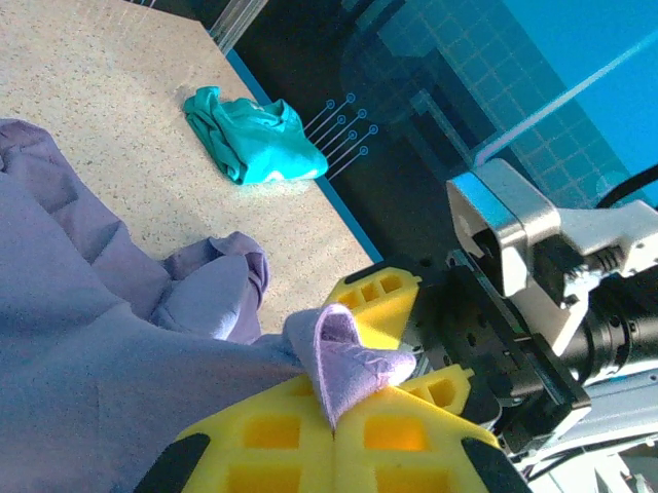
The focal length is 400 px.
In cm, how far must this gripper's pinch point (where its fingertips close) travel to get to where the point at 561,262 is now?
9.6

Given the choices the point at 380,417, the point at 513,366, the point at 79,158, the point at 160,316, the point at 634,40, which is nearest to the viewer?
the point at 380,417

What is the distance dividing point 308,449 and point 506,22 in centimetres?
71.7

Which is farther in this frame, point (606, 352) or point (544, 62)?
point (544, 62)

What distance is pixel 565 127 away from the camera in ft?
1.996

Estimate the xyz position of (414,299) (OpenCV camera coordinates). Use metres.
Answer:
(0.043, 0.027, 0.199)

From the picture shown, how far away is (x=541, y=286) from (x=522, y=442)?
67mm

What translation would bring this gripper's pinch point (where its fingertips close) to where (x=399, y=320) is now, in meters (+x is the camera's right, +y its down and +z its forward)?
(0.035, 0.004, 0.113)

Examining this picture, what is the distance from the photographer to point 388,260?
0.211 m

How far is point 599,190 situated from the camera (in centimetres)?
61.0

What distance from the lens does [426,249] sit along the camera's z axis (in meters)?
0.758

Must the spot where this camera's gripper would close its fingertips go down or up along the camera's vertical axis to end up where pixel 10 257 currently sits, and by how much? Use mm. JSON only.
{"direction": "up", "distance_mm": 27}

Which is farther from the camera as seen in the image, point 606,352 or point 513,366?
point 606,352

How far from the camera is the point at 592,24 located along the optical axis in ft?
1.843

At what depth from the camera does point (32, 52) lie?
43.2cm

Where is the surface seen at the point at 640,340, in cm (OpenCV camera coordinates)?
(14.4, 4.4, 18.3)

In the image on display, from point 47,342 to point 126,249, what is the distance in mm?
125

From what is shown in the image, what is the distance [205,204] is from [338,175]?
35.2 centimetres

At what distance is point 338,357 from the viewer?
0.076 m

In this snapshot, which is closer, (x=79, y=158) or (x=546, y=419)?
(x=546, y=419)

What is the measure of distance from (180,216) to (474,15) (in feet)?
1.780

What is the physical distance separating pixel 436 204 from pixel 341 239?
0.186 meters

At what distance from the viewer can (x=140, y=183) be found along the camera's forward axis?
0.445 metres

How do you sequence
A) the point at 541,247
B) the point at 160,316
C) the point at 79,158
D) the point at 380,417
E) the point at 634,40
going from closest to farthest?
the point at 380,417 < the point at 541,247 < the point at 160,316 < the point at 79,158 < the point at 634,40

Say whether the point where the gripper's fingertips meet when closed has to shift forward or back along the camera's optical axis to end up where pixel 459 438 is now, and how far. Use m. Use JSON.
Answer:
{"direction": "back", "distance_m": 0.030}

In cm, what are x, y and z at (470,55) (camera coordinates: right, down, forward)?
(22.8, -30.6, 64.0)

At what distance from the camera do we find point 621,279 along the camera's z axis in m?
0.185
